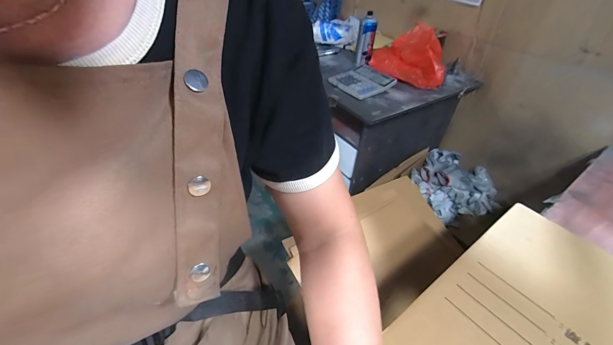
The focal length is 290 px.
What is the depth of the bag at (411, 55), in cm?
103.8
